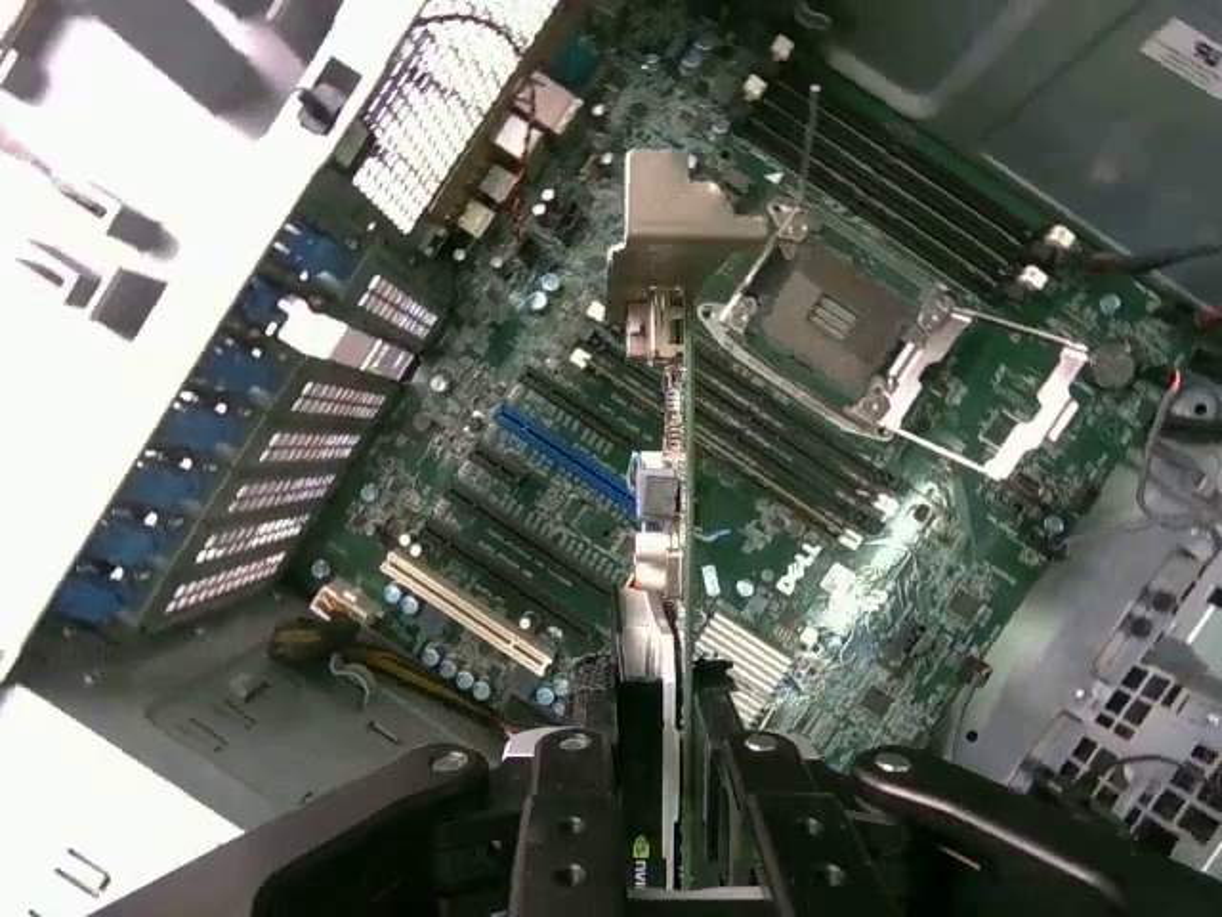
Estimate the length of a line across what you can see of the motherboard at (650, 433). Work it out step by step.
Actual size ≈ 31.9 cm
Edge pixels: (480, 702), (865, 96)
Size in the image = √((865 - 480)² + (702 - 96)²) = 718 px
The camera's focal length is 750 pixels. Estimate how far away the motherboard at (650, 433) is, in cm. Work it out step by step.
Distance = focal length × actual size / size in the image = 750 × 31.9 / 718 = 33.3 cm
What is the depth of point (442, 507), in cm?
34.1
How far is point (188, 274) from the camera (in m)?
0.19
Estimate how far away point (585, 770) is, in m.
0.10
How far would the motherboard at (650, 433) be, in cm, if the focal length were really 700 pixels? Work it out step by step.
Distance = focal length × actual size / size in the image = 700 × 31.9 / 718 = 31.1 cm
